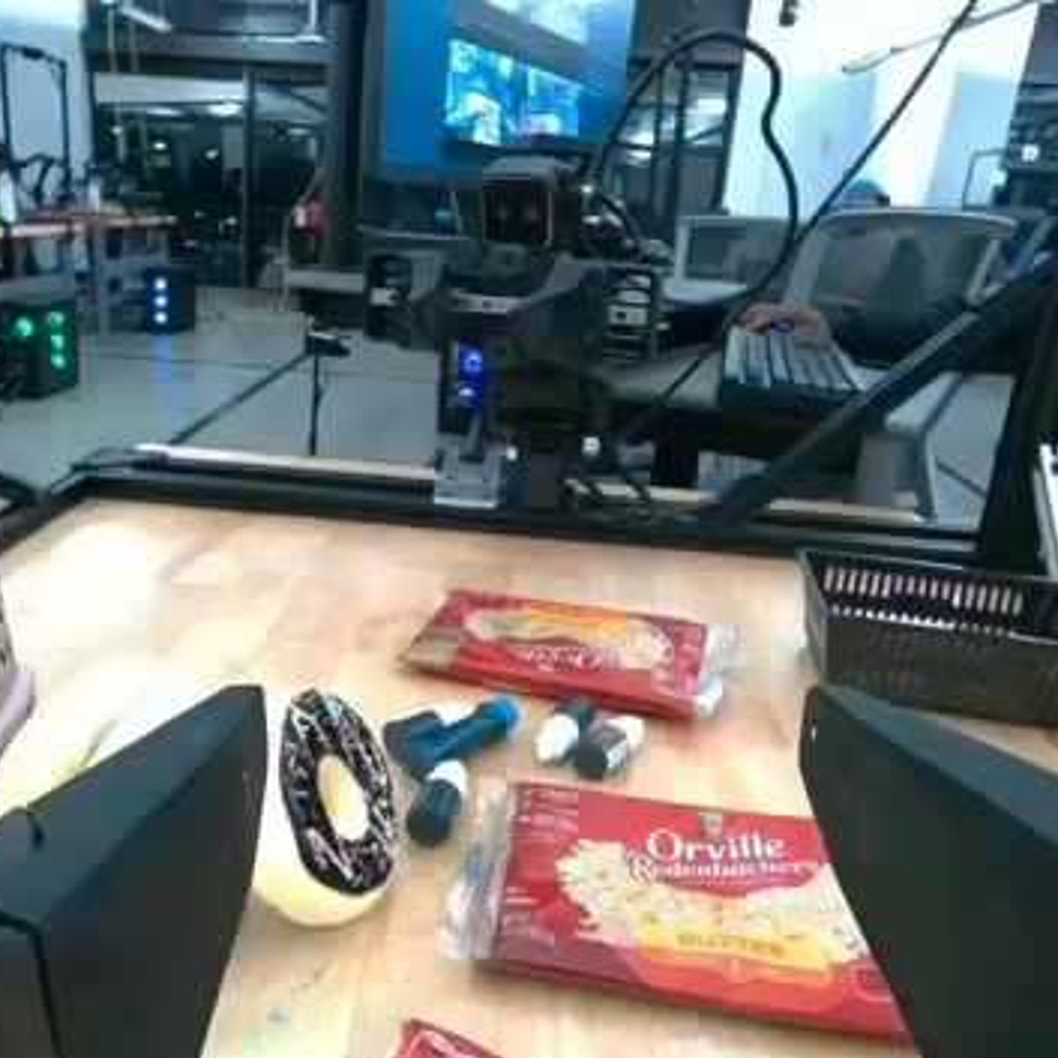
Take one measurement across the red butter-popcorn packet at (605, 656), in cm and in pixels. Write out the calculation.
Actual size ~ 16.9 cm
Edges: (426, 625), (724, 678)
Apparent size = sqrt((724 - 426)**2 + (678 - 625)**2) = 303 px
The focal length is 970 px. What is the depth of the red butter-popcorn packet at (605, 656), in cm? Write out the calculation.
Depth = focal length * actual size / apparent size = 970 * 16.9 / 303 = 54.1 cm
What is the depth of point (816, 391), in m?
0.914
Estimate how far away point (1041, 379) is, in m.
0.690
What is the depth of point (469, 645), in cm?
53.6
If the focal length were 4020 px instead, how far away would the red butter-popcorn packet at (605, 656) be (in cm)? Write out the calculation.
Depth = focal length * actual size / apparent size = 4020 * 16.9 / 303 = 224.2 cm
